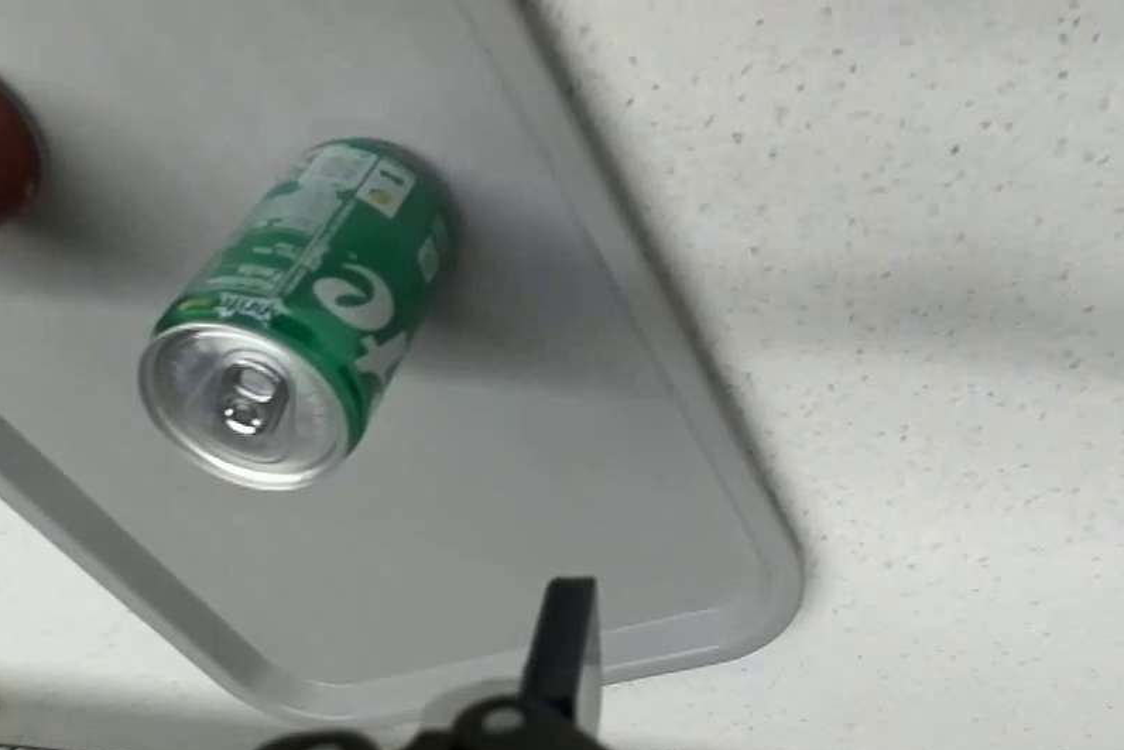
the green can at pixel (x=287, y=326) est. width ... 5.4 centimeters.
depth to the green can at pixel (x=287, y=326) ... 25.2 centimeters.
